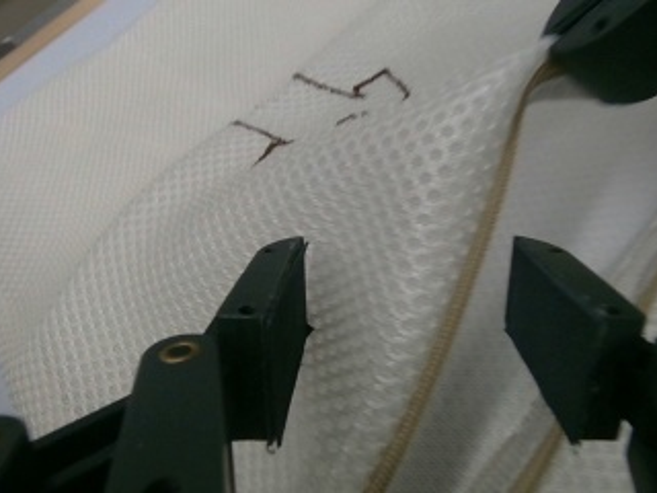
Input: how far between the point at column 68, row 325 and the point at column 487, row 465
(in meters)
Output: 0.145 meters.
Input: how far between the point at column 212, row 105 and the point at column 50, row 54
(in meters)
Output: 0.174 meters.
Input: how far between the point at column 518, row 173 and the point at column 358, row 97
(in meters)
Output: 0.080 meters.
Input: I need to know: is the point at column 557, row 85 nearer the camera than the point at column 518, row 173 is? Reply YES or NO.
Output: YES.
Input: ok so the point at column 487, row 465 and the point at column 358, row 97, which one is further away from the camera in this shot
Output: The point at column 358, row 97.
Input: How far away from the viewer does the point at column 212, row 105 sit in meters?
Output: 0.225 meters.
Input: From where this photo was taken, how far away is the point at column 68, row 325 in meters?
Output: 0.163 meters.
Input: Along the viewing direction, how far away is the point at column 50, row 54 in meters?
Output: 0.318 meters.
